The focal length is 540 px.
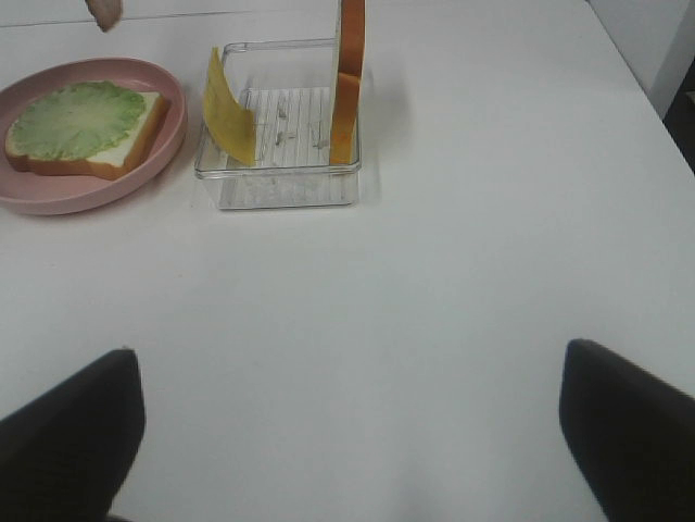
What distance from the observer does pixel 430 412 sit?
1.119 feet

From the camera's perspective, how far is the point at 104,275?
0.428m

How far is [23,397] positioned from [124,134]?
0.241 meters

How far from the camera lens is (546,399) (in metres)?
0.342

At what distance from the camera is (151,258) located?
17.18 inches

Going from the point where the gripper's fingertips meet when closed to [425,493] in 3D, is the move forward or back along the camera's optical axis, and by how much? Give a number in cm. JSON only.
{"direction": "forward", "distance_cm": 19.1}

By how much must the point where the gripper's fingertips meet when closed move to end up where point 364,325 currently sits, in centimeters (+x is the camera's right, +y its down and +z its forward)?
(1.2, 2.8, 26.4)

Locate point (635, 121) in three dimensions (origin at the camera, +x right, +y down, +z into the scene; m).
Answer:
(0.264, -0.111, 0.503)

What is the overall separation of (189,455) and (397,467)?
0.416 feet

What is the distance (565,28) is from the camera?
60.7cm

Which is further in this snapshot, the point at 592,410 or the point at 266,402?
the point at 266,402

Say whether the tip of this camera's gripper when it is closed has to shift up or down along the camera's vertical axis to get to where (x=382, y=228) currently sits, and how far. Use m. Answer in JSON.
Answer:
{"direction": "up", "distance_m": 0.042}

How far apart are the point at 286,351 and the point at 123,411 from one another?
0.269m

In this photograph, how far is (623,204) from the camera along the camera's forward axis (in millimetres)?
441

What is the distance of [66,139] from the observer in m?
0.494

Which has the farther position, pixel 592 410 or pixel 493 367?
pixel 493 367

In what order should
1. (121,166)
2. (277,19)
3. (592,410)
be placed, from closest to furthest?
(592,410) → (121,166) → (277,19)

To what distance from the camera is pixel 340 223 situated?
44.8 cm

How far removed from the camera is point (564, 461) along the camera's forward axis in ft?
1.044

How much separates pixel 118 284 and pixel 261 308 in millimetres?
116

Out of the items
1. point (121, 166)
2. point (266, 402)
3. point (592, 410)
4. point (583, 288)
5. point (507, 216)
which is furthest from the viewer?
point (121, 166)

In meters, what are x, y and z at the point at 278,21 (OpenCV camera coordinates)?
(-0.083, -0.266, 0.659)

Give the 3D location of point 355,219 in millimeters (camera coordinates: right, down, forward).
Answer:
(7, -19, 450)

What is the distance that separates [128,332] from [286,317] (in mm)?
114

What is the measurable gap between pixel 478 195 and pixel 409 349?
15.8cm

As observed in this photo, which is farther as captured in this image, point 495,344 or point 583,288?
point 583,288

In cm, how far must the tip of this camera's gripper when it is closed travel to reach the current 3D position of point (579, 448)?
5.0
